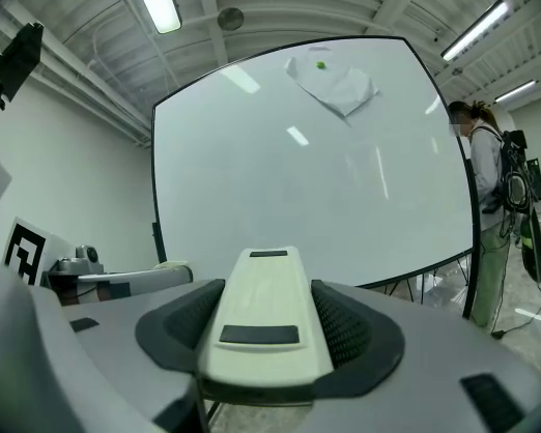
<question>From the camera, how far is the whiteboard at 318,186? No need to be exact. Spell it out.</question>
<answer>Forty-four centimetres</answer>
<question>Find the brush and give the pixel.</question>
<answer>No brush in view</answer>
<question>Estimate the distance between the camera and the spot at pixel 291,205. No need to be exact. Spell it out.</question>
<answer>Forty-six centimetres</answer>
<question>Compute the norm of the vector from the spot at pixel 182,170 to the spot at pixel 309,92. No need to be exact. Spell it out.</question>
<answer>Fifty-three centimetres</answer>
